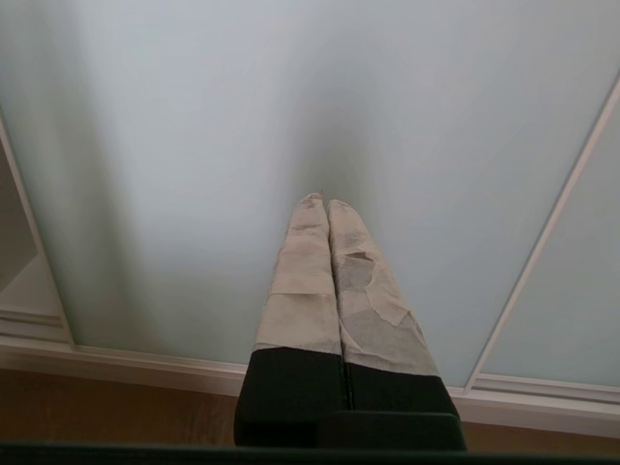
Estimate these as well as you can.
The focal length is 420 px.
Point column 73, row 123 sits 0.584 metres from the camera.
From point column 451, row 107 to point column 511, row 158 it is 0.117 metres.
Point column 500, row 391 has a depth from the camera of 0.875 metres.
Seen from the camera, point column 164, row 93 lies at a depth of 0.557 metres.
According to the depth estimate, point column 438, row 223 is 0.655 metres from the camera.
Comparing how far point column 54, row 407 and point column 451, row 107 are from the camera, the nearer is point column 451, row 107.
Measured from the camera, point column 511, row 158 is 0.592 metres away.
